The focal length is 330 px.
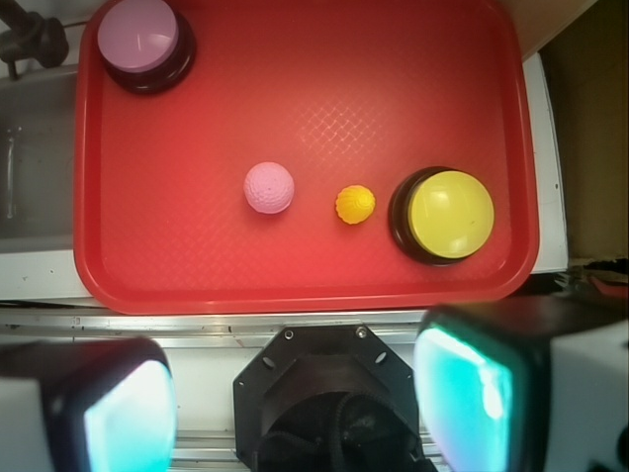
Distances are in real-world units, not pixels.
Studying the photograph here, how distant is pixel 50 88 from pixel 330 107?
0.289 meters

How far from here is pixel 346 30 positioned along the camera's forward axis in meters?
0.325

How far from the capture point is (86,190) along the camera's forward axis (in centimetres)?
28.7

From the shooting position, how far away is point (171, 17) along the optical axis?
288 millimetres

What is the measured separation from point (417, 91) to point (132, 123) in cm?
28.4

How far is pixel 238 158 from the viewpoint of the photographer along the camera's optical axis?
30.9 cm

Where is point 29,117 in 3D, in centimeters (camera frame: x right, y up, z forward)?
(-29.4, 12.4, 29.9)

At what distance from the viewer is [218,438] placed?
11.41 inches

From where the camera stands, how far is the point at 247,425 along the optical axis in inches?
10.81

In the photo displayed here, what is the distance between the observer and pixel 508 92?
328 millimetres

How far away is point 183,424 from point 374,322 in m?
0.202

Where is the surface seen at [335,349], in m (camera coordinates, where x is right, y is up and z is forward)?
(0.019, -0.098, 0.281)

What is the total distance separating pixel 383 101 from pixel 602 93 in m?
0.208

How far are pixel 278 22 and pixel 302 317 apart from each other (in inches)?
11.49

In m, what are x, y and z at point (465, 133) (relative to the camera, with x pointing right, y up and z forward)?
(0.151, 0.103, 0.327)

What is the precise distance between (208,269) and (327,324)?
0.400 ft

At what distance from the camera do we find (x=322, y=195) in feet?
1.027

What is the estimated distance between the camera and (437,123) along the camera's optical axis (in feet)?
1.069
